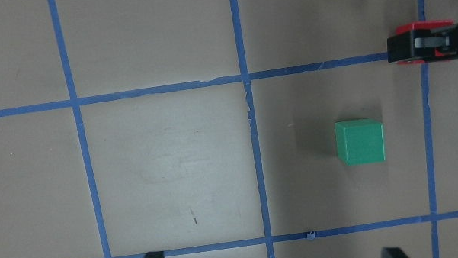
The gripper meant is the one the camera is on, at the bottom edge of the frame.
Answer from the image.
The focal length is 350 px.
- Left or right: which way must the jaws travel to line up with the green cube?
- Right.
- What's the vertical misalignment between the gripper heading and the green cube, seen in the wrist cam?
- 1.3 cm up.
- What's the approach-axis offset to the green cube from the fingertips?
- 28.5 cm.
